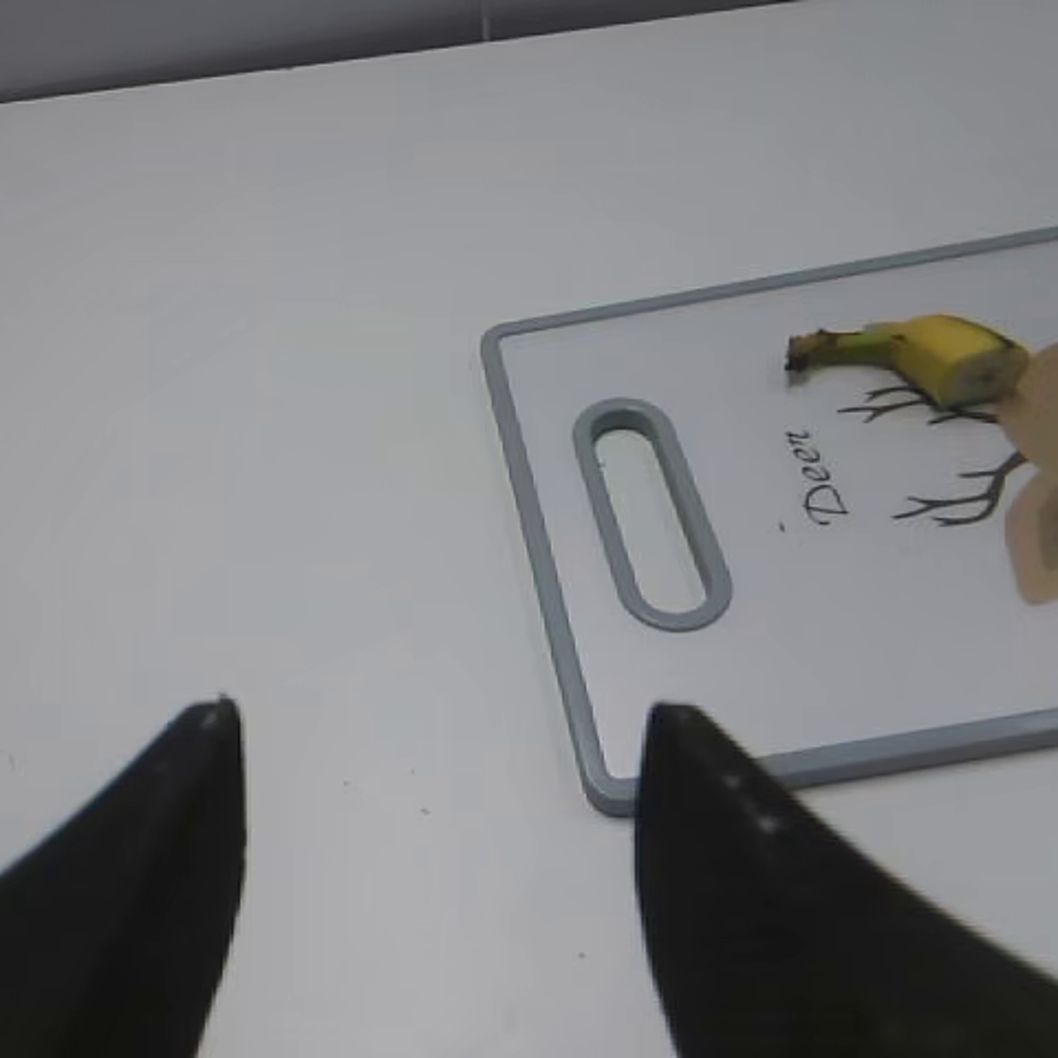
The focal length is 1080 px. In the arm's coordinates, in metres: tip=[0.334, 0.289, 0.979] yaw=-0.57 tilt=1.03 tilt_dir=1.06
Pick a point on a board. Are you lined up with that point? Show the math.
Board: at (549, 552)
Where the gripper would land if lowered straight down: below the image
Offset right in the image ≈ 0.025 m
Offset up in the image ≈ 0.185 m
Image right, in the arm's axes = (cos(yaw), sin(yaw)) = (cos(-0.57), sin(-0.57)) = (0.842, -0.540)
Image up, in the arm's axes = (-sin(yaw), cos(yaw)) = (0.540, 0.842)
Move = offset right × image right + offset up × image up = 0.025 × (0.842, -0.540) + 0.185 × (0.540, 0.842) = (0.121, 0.142) m
Target = tip + move = (0.334, 0.289) + (0.121, 0.142) = (0.455, 0.431) m
Distance to move = √(0.121² + 0.142²) = 0.187 m
Lined up (within 0.02 m)? 0.187 ≥ 0.02, so no
